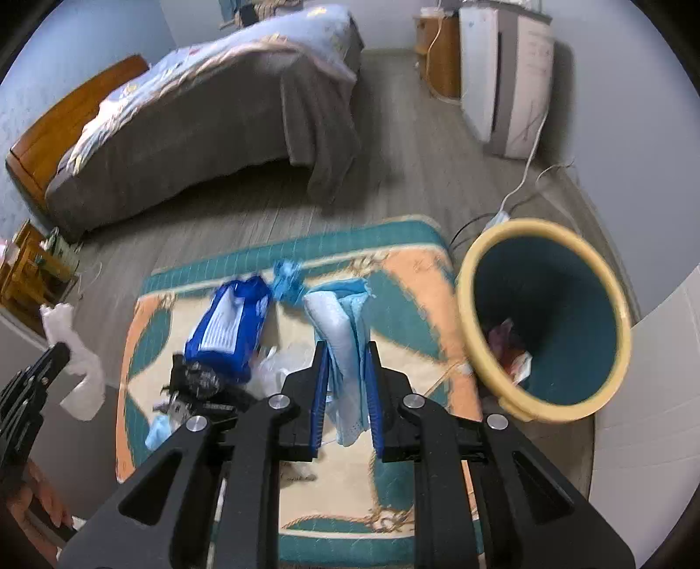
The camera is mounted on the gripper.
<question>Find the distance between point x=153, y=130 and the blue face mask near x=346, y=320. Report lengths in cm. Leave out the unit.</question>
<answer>98.9</answer>
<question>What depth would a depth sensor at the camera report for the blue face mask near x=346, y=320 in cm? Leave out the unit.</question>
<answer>11.0</answer>
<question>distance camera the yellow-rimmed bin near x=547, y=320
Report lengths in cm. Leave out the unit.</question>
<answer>37.8</answer>
